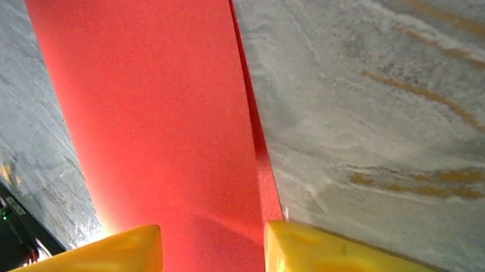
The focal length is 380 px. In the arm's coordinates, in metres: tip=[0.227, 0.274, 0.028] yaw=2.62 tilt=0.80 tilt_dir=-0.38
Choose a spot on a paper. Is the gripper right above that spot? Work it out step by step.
Paper: pixel (132, 59)
Where the gripper would land: (248, 211)
Error right in the picture ~ -0.043 m
Error up in the picture ~ 0.032 m
Picture right, in the arm's axes = (cos(yaw), sin(yaw)) = (cos(2.62), sin(2.62)) = (-0.867, 0.498)
Picture up, in the arm's axes = (-sin(yaw), cos(yaw)) = (-0.498, -0.867)
Move = error right * picture right + error up * picture up = -0.043 * (-0.867, 0.498) + 0.032 * (-0.498, -0.867) = (0.021, -0.049) m
Goal = tip + move = (0.227, 0.274) + (0.021, -0.049) = (0.248, 0.225) m
Length of the move = sqrt(0.021**2 + (-0.049)**2) = 0.053 m
Lined up (within 0.02 m)? 0.053 >= 0.02, so no
